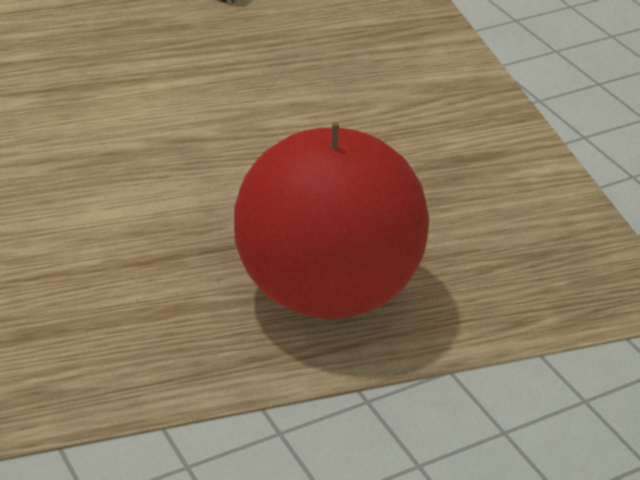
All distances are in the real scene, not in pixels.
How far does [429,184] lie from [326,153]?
114 millimetres

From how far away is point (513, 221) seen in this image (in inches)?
23.37

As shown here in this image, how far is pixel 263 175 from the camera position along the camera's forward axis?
51.2 cm

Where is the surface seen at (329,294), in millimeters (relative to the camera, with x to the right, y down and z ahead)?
(3, 19, 507)

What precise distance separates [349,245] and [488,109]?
19.0 centimetres

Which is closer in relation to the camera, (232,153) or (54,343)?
(54,343)

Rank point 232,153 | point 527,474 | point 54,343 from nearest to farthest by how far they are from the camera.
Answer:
1. point 527,474
2. point 54,343
3. point 232,153

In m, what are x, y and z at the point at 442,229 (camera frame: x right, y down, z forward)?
(0.051, -0.004, 0.588)

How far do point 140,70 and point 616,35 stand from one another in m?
0.243

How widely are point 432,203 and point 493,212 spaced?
0.026 m

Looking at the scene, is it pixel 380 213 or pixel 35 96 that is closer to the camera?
pixel 380 213

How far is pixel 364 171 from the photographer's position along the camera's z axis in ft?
1.655

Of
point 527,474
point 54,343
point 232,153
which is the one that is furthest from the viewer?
point 232,153

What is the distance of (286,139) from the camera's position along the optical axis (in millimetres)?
525

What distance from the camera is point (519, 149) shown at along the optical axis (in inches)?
25.08

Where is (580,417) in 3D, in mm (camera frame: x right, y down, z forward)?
(92, 63, 503)

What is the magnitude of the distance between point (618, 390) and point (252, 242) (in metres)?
0.143

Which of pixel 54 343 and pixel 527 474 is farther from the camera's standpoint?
pixel 54 343

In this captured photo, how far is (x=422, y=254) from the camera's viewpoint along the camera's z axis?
1.721 feet

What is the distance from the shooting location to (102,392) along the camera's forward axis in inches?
19.87

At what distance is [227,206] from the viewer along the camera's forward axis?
23.46 inches

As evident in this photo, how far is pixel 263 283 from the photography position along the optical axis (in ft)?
1.700

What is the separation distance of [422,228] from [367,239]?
0.028 metres
